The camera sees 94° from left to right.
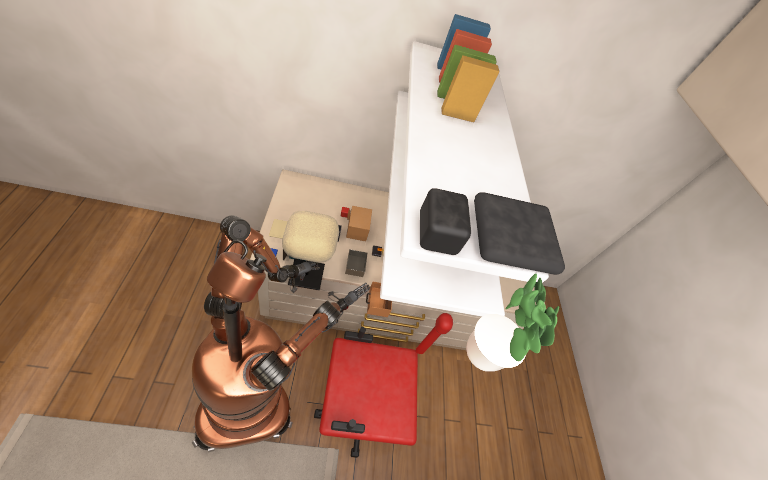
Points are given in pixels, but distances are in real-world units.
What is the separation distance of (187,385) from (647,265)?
3.207 m

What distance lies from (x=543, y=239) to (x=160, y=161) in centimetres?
257.5

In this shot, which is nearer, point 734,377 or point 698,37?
point 698,37

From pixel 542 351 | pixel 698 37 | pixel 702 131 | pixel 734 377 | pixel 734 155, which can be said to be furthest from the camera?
pixel 542 351

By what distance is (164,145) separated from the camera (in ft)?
7.943

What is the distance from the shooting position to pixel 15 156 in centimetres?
259.8

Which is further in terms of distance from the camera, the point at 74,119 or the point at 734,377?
the point at 74,119

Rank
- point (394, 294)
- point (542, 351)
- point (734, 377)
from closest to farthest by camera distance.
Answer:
point (394, 294) → point (734, 377) → point (542, 351)

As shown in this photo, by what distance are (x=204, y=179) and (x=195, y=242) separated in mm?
558

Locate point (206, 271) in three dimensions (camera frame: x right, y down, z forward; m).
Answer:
(-1.362, 0.242, 2.769)

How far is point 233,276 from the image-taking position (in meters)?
1.040

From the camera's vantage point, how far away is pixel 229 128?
2.275 m

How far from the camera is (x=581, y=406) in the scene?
2.825 metres

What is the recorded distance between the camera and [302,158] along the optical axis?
2427 millimetres

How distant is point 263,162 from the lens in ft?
8.134

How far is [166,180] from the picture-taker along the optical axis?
8.810 ft

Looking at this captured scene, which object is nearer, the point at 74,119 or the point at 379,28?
the point at 379,28

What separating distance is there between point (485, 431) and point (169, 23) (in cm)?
310.7

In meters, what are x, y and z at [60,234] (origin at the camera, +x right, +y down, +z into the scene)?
(-2.400, -0.041, 2.677)

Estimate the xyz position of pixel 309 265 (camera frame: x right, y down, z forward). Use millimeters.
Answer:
(-364, 125, 1765)

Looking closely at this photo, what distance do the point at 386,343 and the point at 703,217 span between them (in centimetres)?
222.7

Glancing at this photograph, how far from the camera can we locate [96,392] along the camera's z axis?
85.12 inches

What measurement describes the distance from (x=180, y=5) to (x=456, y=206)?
5.678 ft
